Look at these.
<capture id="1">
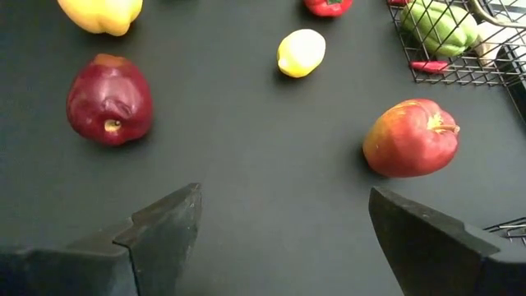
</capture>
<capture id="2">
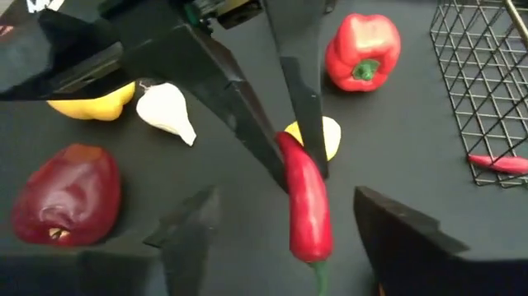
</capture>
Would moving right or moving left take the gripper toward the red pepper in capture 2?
right

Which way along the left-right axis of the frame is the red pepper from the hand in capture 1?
right

